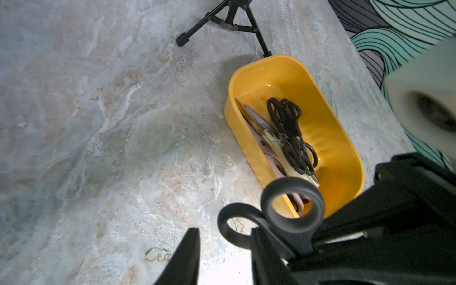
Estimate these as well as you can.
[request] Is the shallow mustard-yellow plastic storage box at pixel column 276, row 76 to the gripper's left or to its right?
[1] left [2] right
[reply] [2] right
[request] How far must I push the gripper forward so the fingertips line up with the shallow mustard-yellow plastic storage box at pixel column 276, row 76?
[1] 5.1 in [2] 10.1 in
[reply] [2] 10.1 in
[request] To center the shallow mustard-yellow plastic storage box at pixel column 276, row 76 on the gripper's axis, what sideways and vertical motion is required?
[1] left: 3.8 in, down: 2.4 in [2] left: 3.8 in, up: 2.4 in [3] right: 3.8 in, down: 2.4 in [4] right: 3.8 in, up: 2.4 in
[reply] [4] right: 3.8 in, up: 2.4 in
